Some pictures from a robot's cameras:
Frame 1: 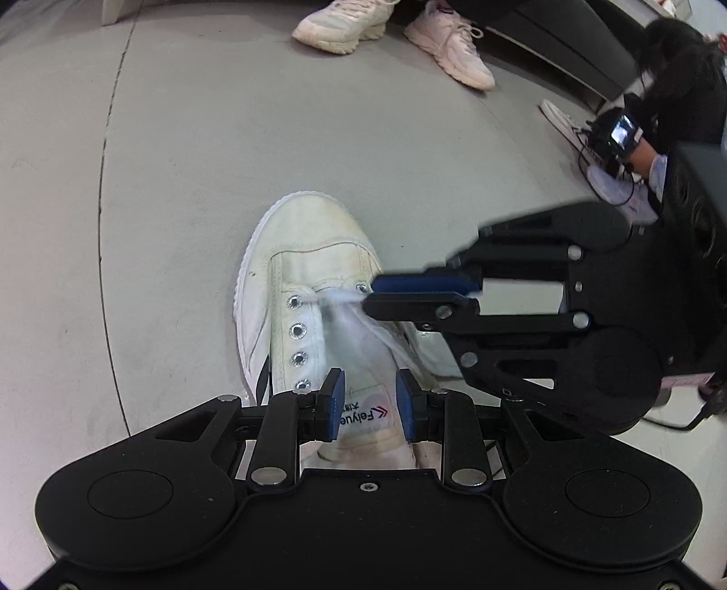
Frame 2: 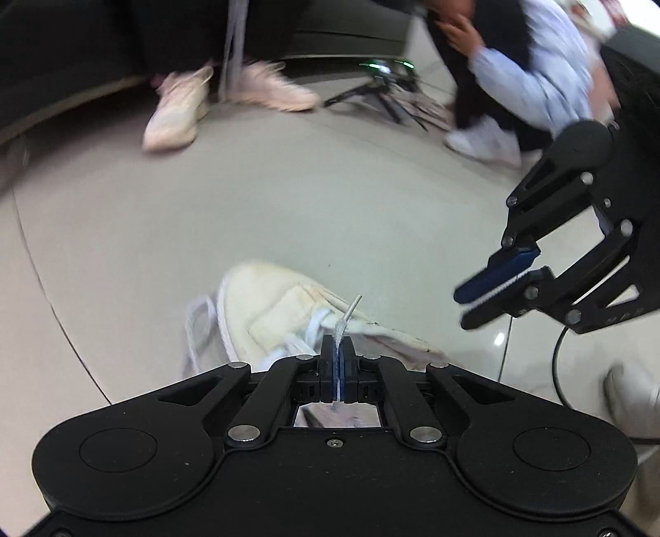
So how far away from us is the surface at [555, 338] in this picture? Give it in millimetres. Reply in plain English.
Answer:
The estimated depth of the surface at [555, 338] from the camera is 302 millimetres.
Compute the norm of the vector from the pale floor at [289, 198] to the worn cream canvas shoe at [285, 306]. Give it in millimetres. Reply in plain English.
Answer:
The straight-line distance between the pale floor at [289, 198] and the worn cream canvas shoe at [285, 306] is 201 millimetres.
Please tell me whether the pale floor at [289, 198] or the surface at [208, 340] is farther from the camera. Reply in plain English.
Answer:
Out of the pale floor at [289, 198] and the surface at [208, 340], the one further from the camera is the pale floor at [289, 198].
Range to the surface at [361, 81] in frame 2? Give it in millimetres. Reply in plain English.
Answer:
The camera sees the surface at [361, 81] in frame 2 at a depth of 974 millimetres.
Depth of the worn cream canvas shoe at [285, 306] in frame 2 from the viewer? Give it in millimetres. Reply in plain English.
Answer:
The depth of the worn cream canvas shoe at [285, 306] in frame 2 is 228 millimetres.
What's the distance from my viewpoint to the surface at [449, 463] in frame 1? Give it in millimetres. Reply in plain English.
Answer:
The distance from the camera to the surface at [449, 463] in frame 1 comes out to 66 millimetres.
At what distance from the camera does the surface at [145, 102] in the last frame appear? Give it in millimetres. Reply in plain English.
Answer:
The depth at the surface at [145, 102] in the last frame is 597 millimetres.
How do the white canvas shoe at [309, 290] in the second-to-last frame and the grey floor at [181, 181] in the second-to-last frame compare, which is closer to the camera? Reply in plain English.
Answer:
Of the white canvas shoe at [309, 290] in the second-to-last frame and the grey floor at [181, 181] in the second-to-last frame, the one in front from the camera's view is the white canvas shoe.
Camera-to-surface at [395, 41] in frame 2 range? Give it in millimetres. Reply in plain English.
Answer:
The surface at [395, 41] in frame 2 sits 1153 millimetres from the camera.
